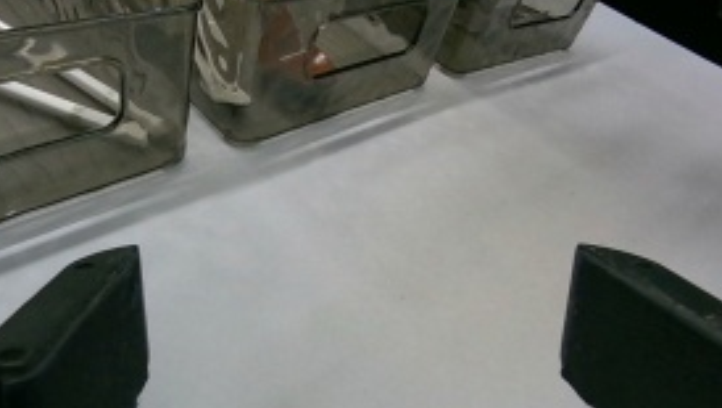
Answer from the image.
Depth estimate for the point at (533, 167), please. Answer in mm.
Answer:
I'd estimate 337 mm.
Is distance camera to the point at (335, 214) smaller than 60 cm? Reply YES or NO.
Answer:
YES
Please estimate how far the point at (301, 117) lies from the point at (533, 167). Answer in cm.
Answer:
13.7 cm
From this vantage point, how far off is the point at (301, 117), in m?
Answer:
About 0.293 m from the camera.
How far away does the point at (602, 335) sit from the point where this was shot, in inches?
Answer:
The point at (602, 335) sits about 3.7 in away.
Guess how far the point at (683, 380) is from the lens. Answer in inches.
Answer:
Close to 3.2 in.
